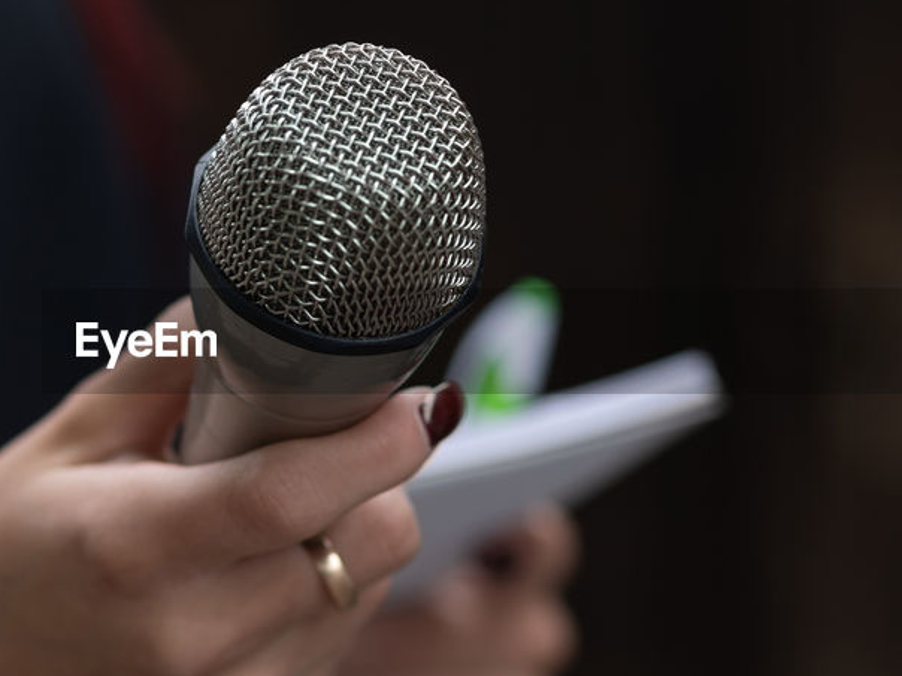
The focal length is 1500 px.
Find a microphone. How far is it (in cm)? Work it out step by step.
Position in the image: (327, 245)
Endpoints: (244, 451), (403, 54)
Span in pixels = √((403 − 244)² + (451 − 54)²) = 428 px
Physical span ≈ 7.3 cm
Depth = focal length × physical span ÷ span in pixels = 1500 × 7.3 ÷ 428 = 25.6 cm
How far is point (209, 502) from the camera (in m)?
0.299
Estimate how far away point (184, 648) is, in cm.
33.6
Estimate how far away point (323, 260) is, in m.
0.247
